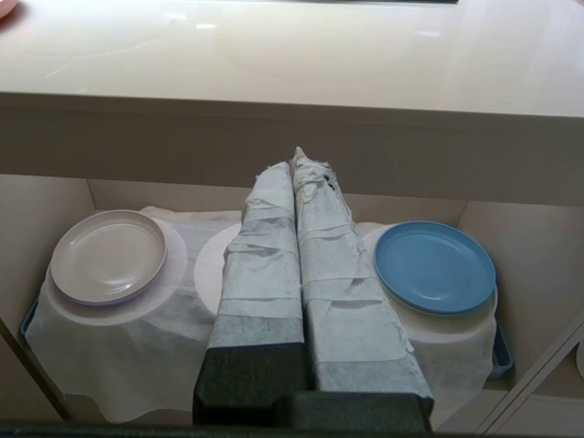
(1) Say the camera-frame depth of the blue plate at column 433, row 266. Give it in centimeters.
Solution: Roughly 74.0 cm
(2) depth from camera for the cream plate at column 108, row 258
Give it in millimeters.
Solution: Roughly 751 mm
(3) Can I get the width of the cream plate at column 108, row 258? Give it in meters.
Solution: Roughly 0.190 m
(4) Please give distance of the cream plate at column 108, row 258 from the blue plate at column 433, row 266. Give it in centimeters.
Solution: Roughly 55.7 cm
